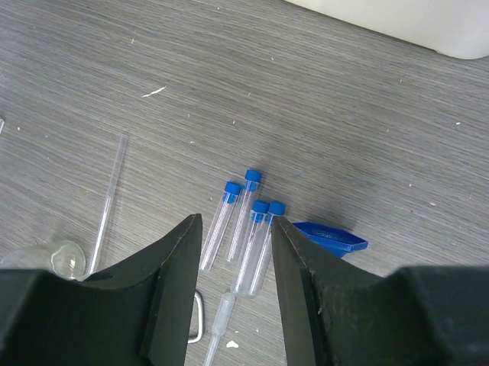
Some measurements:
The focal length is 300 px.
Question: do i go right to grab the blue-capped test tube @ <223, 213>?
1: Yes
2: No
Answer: 2

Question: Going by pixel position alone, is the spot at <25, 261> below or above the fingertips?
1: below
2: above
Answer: 1

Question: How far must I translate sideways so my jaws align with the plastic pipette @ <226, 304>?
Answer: 1.0 cm to the left

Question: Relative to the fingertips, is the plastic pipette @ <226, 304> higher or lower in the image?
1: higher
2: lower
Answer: 2

